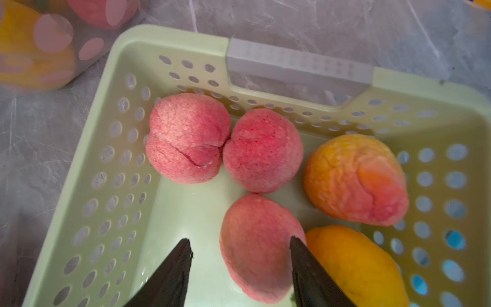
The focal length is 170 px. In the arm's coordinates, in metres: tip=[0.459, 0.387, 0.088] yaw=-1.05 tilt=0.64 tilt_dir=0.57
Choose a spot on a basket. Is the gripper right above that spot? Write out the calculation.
Basket: at (125, 214)
Where the gripper would land: (241, 241)
Error right in the picture ≈ -0.088 m
Error up in the picture ≈ 0.009 m
Picture right, in the arm's axes = (cos(yaw), sin(yaw)) = (cos(-1.05), sin(-1.05)) = (0.498, -0.867)
Picture up, in the arm's axes = (-sin(yaw), cos(yaw)) = (0.867, 0.498)
Move = error right * picture right + error up * picture up = -0.088 * (0.498, -0.867) + 0.009 * (0.867, 0.498) = (-0.036, 0.081) m
New position = tip + move = (0.459, 0.387) + (-0.036, 0.081) = (0.423, 0.468) m
Length of the move = sqrt((-0.036)^2 + 0.081^2) = 0.089 m
Lined up (within 0.02 m)? 0.089 >= 0.02, so no
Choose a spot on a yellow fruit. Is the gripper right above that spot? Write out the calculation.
Yellow fruit: at (358, 264)
Where the gripper would land: (241, 241)
Error right in the picture ≈ 0.068 m
Error up in the picture ≈ -0.010 m
Picture right, in the arm's axes = (cos(yaw), sin(yaw)) = (cos(-1.05), sin(-1.05)) = (0.498, -0.867)
Picture up, in the arm's axes = (-sin(yaw), cos(yaw)) = (0.867, 0.498)
Move = error right * picture right + error up * picture up = 0.068 * (0.498, -0.867) + (-0.010) * (0.867, 0.498) = (0.025, -0.064) m
New position = tip + move = (0.459, 0.387) + (0.025, -0.064) = (0.484, 0.323) m
Length of the move = sqrt(0.025^2 + (-0.064)^2) = 0.069 m
Lined up (within 0.02 m)? 0.069 >= 0.02, so no
